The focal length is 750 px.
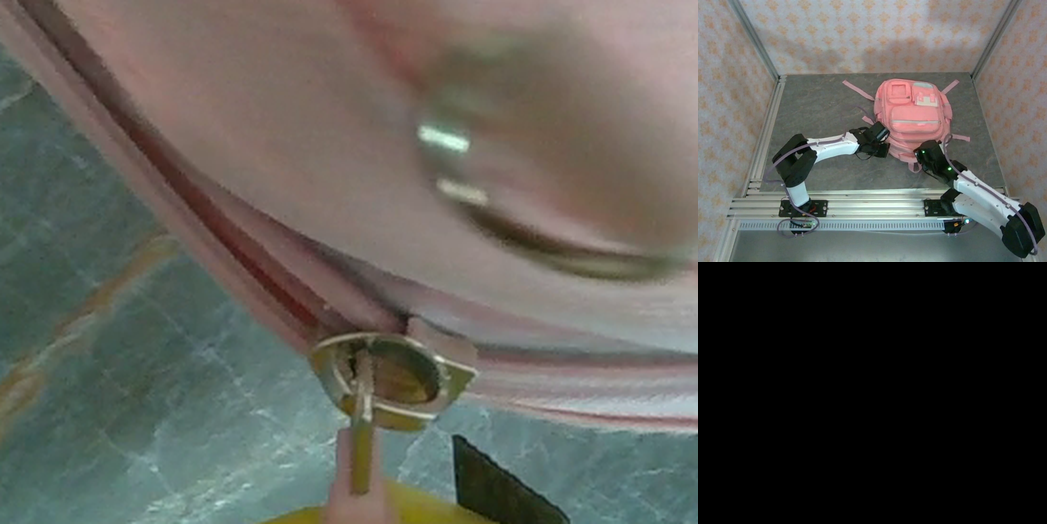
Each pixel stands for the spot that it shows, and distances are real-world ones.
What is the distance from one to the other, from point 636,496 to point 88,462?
120 mm

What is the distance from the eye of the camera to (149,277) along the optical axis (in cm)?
12.5

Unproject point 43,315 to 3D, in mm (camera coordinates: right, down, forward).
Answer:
(-49, 9, 119)

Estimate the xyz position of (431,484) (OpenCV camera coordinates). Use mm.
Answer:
(16, 44, 150)

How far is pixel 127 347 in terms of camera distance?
0.410ft

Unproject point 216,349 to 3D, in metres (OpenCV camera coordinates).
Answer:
(-0.023, 0.015, 0.131)

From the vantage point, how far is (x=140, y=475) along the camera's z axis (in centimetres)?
12.8

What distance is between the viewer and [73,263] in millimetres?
120

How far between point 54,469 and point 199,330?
0.107 ft

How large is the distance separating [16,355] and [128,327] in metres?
0.018

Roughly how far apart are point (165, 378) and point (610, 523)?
10.7 cm

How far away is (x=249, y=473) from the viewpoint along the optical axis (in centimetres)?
13.6

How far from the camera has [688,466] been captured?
0.176 metres

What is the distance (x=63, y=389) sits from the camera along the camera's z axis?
12.2cm

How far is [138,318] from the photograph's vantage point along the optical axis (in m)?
0.125

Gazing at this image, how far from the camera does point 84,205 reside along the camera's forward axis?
0.392ft
